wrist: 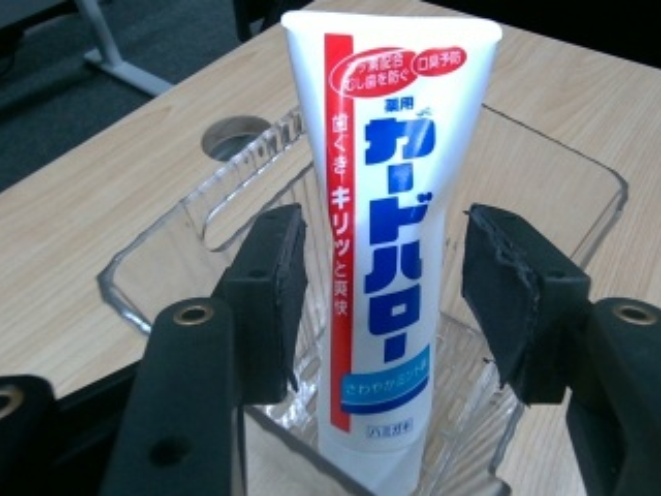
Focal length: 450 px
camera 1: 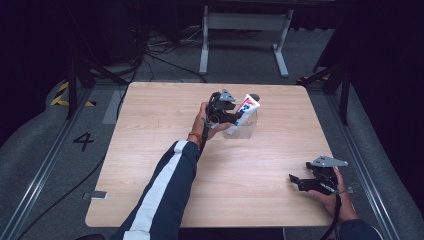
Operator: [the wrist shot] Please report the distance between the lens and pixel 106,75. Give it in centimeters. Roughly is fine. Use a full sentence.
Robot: From the lens, pixel 106,75 is about 165 cm away.
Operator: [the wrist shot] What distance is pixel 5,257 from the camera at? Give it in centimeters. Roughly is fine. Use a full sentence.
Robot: The estimated depth of pixel 5,257 from the camera is 25 cm.
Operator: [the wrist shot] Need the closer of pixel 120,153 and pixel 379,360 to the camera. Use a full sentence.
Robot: Measured from the camera, the closer of pixel 120,153 and pixel 379,360 is pixel 379,360.
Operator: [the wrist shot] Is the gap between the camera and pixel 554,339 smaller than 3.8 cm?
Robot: no
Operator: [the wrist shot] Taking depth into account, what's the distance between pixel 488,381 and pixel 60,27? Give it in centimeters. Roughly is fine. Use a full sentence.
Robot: The distance of pixel 488,381 from pixel 60,27 is about 227 cm.
